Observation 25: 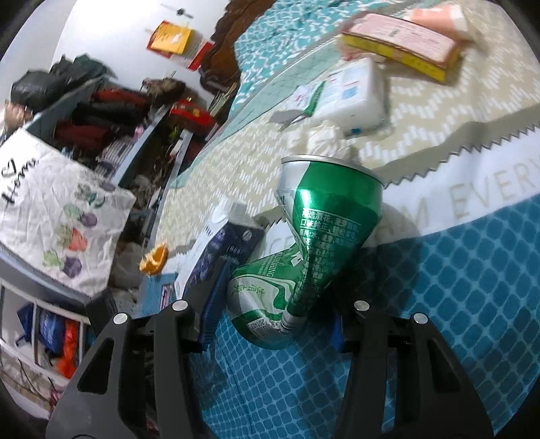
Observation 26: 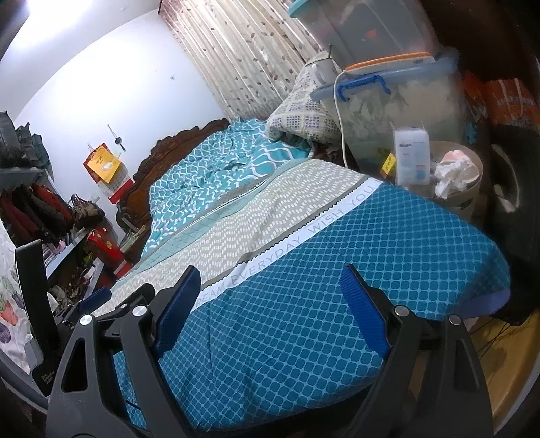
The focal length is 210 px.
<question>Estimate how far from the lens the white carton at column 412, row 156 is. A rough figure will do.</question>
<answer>I'd estimate 0.27 meters.</answer>
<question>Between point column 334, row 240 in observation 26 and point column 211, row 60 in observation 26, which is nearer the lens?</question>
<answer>Going with point column 334, row 240 in observation 26.</answer>
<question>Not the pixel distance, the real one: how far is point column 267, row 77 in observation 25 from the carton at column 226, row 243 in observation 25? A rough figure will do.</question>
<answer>Looks like 0.57 meters.</answer>
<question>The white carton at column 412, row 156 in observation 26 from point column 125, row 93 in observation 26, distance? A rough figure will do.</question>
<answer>Just about 2.82 meters.</answer>
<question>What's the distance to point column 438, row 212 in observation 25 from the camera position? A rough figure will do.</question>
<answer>Looks like 0.09 meters.</answer>
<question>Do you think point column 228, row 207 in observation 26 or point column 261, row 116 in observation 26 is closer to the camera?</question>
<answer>Going with point column 228, row 207 in observation 26.</answer>
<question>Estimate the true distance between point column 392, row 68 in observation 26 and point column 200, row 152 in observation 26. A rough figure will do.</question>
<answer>My estimate is 2.09 meters.</answer>
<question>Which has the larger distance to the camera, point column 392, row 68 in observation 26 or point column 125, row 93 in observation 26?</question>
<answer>Point column 125, row 93 in observation 26, I'd say.</answer>
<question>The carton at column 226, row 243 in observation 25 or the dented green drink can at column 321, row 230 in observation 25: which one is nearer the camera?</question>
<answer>The dented green drink can is the nearer one.</answer>
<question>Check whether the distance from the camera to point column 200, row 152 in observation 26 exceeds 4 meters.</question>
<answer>No</answer>
